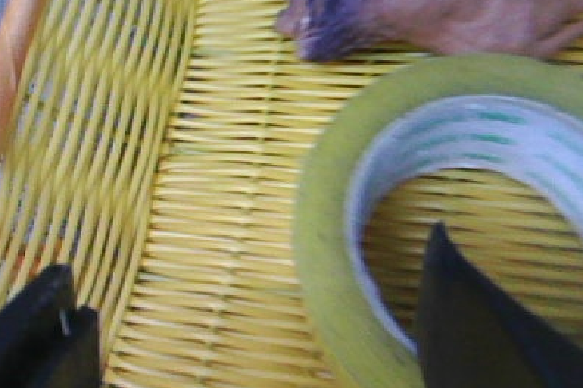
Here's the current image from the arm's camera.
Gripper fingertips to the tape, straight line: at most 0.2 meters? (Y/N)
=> Y
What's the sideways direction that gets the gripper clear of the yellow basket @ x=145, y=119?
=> right
